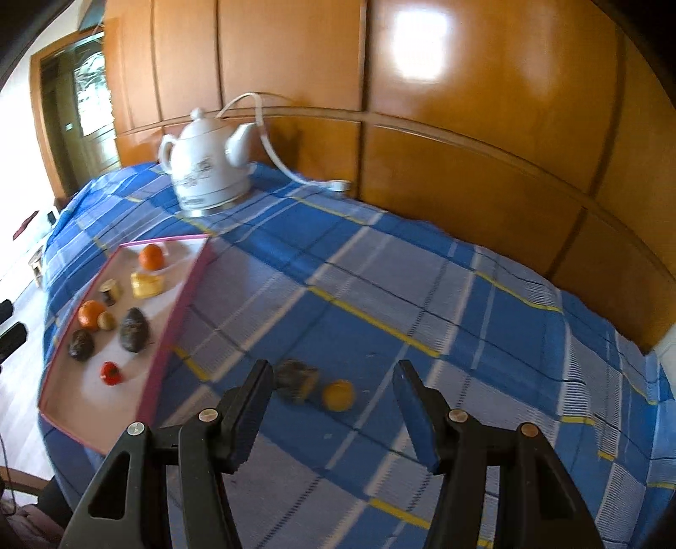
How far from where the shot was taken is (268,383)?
0.105 metres

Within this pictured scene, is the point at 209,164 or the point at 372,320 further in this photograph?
the point at 209,164

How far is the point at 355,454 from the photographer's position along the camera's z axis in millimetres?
184

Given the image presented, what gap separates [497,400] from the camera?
21.0 centimetres

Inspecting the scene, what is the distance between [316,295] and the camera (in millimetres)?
297

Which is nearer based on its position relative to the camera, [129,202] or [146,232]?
[146,232]

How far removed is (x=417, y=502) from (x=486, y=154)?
427 mm

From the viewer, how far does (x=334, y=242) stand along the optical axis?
0.362 m

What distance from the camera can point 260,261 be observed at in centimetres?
33.0

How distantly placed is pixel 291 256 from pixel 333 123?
266mm

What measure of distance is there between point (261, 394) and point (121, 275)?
37.6cm

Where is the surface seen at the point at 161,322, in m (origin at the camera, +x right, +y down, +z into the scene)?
(-0.199, 0.032, 0.254)

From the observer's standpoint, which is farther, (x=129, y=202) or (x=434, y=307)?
(x=129, y=202)

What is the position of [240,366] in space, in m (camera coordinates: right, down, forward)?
(-0.089, 0.069, 0.233)

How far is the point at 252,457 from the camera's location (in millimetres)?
177

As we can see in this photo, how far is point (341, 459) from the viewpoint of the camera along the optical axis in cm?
18.2

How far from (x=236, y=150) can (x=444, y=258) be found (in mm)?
372

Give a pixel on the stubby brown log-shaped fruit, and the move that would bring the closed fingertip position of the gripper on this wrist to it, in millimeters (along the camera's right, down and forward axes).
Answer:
(296,380), offset (-30, 31, 67)
